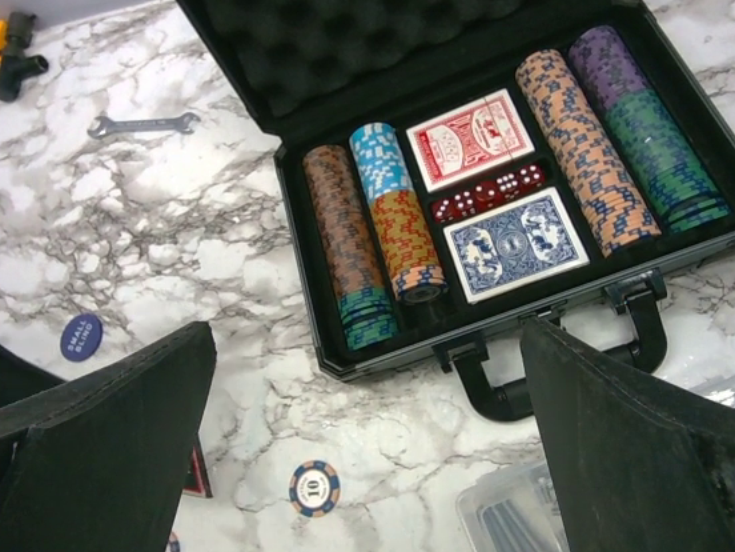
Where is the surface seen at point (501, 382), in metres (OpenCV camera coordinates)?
(0.097, 0.077, 0.378)

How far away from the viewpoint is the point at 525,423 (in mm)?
368

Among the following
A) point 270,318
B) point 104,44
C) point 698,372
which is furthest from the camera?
point 104,44

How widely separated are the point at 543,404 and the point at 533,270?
259 mm

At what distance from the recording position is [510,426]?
371 mm

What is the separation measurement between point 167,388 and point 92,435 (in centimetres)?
2.8

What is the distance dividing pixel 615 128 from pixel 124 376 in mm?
379

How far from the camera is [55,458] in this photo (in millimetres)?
80

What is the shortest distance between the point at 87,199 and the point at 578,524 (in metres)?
0.609

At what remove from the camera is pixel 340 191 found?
0.428 m

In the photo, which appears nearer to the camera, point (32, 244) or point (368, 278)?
point (368, 278)

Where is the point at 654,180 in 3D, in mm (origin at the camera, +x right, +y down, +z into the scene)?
(199, -66, 351)

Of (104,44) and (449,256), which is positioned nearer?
(449,256)

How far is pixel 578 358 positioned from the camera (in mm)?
108

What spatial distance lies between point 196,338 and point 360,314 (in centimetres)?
25.1

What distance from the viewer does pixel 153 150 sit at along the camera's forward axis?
1.884 ft

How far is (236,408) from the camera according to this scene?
444 millimetres

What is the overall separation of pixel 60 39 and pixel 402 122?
0.542m

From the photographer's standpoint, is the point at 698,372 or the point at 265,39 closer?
the point at 698,372

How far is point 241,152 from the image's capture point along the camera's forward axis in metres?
0.533

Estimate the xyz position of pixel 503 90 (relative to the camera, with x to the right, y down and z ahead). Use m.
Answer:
(0.114, -0.155, 0.429)

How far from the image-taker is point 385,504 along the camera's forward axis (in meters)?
0.381

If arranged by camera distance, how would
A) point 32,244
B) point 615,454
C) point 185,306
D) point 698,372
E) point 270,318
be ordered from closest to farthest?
point 615,454 → point 698,372 → point 270,318 → point 185,306 → point 32,244
